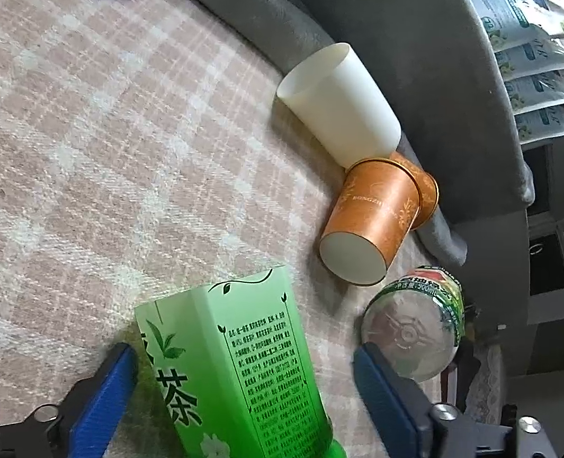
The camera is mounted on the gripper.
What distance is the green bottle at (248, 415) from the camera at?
Looks like 8.6 centimeters.
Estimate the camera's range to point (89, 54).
Roughly 13.2 centimeters from the viewpoint.
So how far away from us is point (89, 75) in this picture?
It's roughly 13.0 centimeters from the lens.
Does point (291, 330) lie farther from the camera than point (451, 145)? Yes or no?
no
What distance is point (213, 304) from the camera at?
Point (213, 304) sits about 8.9 centimeters away.
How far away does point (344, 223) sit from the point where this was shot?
21.6 centimeters from the camera.
